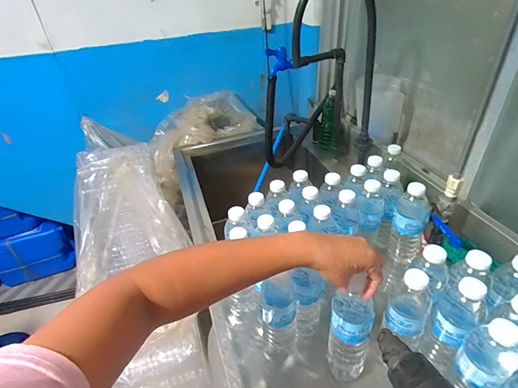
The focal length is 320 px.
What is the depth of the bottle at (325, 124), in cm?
112.0
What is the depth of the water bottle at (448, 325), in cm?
48.6
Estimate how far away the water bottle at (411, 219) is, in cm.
67.6
